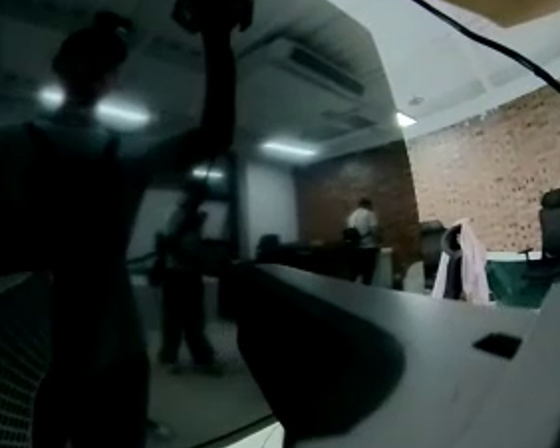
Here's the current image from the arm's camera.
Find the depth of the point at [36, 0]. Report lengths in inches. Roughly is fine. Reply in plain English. The z-distance from the camera to the point at [36, 0] is 6 inches.
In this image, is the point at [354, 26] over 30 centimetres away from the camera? Yes
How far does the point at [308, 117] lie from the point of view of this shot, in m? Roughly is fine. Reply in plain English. From the lens, the point at [308, 117] is about 0.43 metres away.
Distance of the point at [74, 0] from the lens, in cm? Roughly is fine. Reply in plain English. The distance between the lens and the point at [74, 0] is 17 centimetres.
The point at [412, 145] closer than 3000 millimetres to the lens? No
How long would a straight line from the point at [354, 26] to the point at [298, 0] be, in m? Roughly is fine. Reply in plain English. The point at [298, 0] lies at a distance from the point at [354, 26] of about 0.23 metres.
